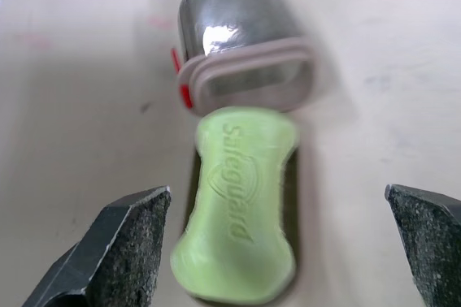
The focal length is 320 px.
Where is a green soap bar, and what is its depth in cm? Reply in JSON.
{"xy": [232, 257], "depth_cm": 12.2}
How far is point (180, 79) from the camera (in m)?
0.155
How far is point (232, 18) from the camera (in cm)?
17.1
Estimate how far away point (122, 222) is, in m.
0.069
